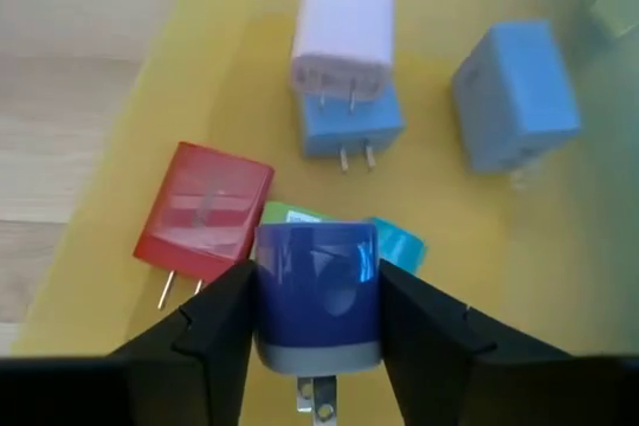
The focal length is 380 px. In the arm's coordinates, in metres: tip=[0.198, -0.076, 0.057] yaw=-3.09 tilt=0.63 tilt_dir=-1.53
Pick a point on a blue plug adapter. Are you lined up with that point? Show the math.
Blue plug adapter: pixel (316, 288)
Going straight down, the gripper lands at: (319, 278)
Error right in the image ≈ -0.003 m
Error up in the image ≈ -0.005 m
Image right, in the arm's axes = (cos(yaw), sin(yaw)) = (cos(-3.09), sin(-3.09)) = (-0.999, -0.052)
Image up, in the arm's axes = (-sin(yaw), cos(yaw)) = (0.052, -0.999)
Move = error right · image right + error up · image up = -0.003 · (-0.999, -0.052) + (-0.005) · (0.052, -0.999) = (0.003, 0.005) m
Goal = tip + move = (0.198, -0.076) + (0.003, 0.005) = (0.201, -0.071) m
Length of the move = √(0.003² + 0.005²) = 0.006 m
Lined up (within 0.02 m)? 0.006 < 0.02, so yes
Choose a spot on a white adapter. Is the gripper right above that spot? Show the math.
White adapter: pixel (343, 42)
Going straight down, the gripper lands at: (319, 278)
Error right in the image ≈ 0.014 m
Error up in the image ≈ 0.094 m
Image right, in the arm's axes = (cos(yaw), sin(yaw)) = (cos(-3.09), sin(-3.09)) = (-0.999, -0.052)
Image up, in the arm's axes = (-sin(yaw), cos(yaw)) = (0.052, -0.999)
Move = error right · image right + error up · image up = 0.014 · (-0.999, -0.052) + 0.094 · (0.052, -0.999) = (-0.009, -0.095) m
Goal = tip + move = (0.198, -0.076) + (-0.009, -0.095) = (0.189, -0.171) m
Length of the move = √((-0.009)² + (-0.095)²) = 0.095 m
Lined up (within 0.02 m)? 0.095 ≥ 0.02, so no
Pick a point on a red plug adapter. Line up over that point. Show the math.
Red plug adapter: pixel (205, 219)
Going straight down, the gripper lands at: (319, 278)
Error right in the image ≈ -0.042 m
Error up in the image ≈ 0.028 m
Image right, in the arm's axes = (cos(yaw), sin(yaw)) = (cos(-3.09), sin(-3.09)) = (-0.999, -0.052)
Image up, in the arm's axes = (-sin(yaw), cos(yaw)) = (0.052, -0.999)
Move = error right · image right + error up · image up = -0.042 · (-0.999, -0.052) + 0.028 · (0.052, -0.999) = (0.043, -0.026) m
Goal = tip + move = (0.198, -0.076) + (0.043, -0.026) = (0.241, -0.102) m
Length of the move = √(0.043² + (-0.026)²) = 0.050 m
Lined up before the move (within 0.02 m)? 0.050 ≥ 0.02, so no
